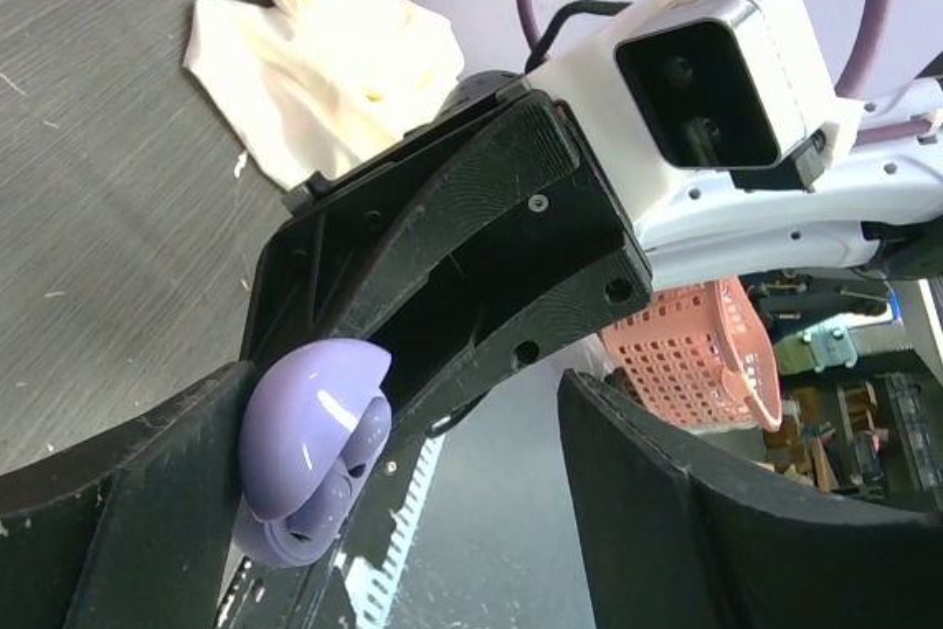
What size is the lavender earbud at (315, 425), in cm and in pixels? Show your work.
Real size ≈ 4.8 cm
Edge pixels: (308, 563), (320, 343)
Size in the image = √((320 − 308)² + (563 − 343)²) = 220 px
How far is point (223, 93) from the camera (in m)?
0.439
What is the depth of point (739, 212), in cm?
32.5
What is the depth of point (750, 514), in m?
0.066
